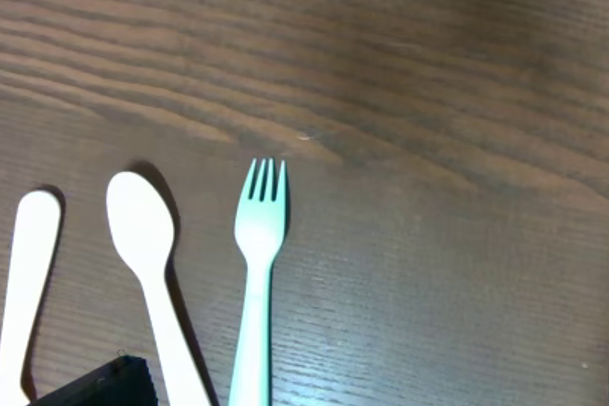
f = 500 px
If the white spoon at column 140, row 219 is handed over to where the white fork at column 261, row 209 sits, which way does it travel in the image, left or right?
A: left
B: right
B
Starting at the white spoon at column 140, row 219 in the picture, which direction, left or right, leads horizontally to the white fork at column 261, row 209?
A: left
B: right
B
